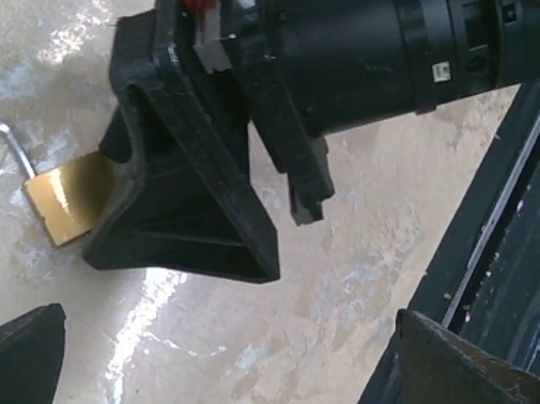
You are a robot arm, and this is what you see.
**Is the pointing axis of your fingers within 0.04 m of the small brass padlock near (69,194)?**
no

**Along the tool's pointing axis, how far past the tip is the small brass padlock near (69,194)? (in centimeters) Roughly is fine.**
10

